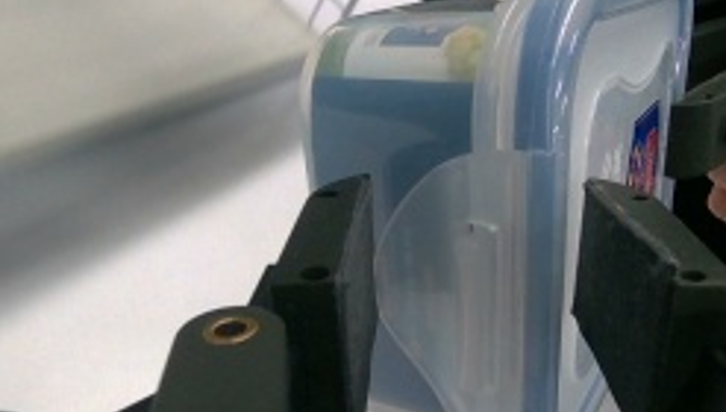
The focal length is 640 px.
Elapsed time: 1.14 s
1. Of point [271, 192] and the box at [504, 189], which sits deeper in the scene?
Point [271, 192].
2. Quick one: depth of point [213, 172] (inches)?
Roughly 12.0 inches.
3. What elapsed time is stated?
The stated elapsed time is 1.14 s.
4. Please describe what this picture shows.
The picture shows a translucent plastic container with a blue tint positioned between the dark jaws of a gripper, with a pale surface to the left.
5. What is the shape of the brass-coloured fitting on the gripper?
A round ring.
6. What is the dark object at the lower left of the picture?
It is one of the gripper's jaws.
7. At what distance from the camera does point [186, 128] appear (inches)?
Roughly 12.3 inches.
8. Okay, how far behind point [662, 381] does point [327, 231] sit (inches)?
Roughly 0.8 inches.
